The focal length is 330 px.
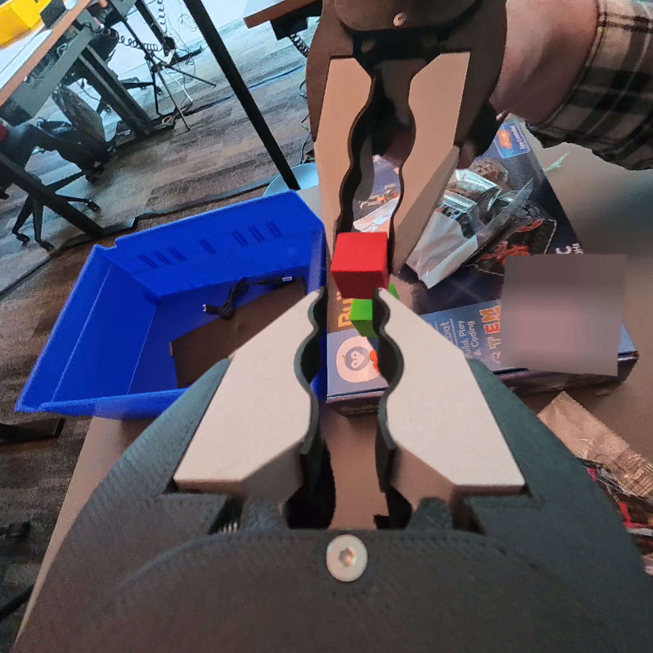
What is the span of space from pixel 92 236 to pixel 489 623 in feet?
8.545

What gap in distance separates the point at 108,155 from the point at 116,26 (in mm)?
978

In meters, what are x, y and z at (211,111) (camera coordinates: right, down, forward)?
(-0.823, -1.567, 2.501)

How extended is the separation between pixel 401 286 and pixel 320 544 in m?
0.268

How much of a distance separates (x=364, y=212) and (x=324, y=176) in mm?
198

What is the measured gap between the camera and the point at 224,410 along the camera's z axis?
80 mm

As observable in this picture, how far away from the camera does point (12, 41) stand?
1.983 metres

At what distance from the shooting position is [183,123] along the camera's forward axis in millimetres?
2571

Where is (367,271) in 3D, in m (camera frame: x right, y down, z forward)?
(0.020, -0.026, 0.153)

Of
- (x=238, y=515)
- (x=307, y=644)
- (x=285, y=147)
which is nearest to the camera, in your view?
(x=307, y=644)

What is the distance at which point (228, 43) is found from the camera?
304.3 centimetres

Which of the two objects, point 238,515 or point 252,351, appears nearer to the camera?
point 238,515

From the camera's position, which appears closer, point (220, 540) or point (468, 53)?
point (220, 540)

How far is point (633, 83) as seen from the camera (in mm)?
209

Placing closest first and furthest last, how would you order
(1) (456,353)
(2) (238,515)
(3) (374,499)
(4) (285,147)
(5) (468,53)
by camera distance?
(2) (238,515) → (1) (456,353) → (5) (468,53) → (3) (374,499) → (4) (285,147)

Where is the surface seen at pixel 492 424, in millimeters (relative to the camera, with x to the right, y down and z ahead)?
(38, 22, 72)

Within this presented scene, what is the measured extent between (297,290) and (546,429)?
1.189 feet

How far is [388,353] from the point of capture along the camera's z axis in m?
0.100

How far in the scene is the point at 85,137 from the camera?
2491 millimetres

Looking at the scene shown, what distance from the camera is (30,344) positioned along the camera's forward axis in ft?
6.274

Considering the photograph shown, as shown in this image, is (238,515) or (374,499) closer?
(238,515)

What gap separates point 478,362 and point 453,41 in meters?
0.149

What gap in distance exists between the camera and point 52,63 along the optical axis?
1752 mm
